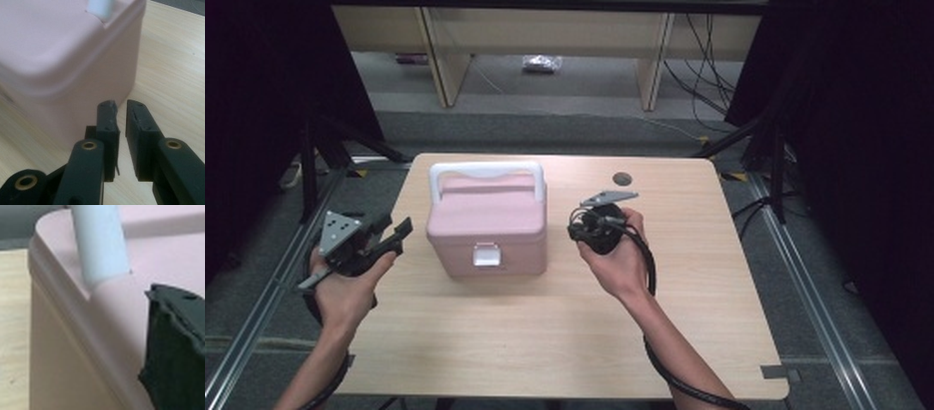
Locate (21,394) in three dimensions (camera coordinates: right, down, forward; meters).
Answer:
(-0.059, 0.063, 0.327)

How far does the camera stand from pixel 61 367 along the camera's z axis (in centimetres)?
22.2

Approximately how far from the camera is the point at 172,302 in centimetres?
9.8

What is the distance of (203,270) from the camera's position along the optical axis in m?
0.209

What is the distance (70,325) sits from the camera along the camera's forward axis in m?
0.197

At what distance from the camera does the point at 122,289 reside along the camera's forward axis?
0.180 m

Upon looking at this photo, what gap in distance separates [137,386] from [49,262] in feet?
0.253

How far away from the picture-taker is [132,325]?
0.168 meters

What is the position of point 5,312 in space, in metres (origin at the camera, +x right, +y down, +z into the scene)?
(-0.089, 0.005, 0.406)

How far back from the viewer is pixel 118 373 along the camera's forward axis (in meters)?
0.168

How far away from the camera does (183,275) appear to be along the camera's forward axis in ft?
0.665

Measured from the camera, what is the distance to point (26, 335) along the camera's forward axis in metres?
0.382

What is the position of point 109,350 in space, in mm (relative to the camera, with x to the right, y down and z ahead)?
(2, 16, 172)

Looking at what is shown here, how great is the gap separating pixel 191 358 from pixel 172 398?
0.013m
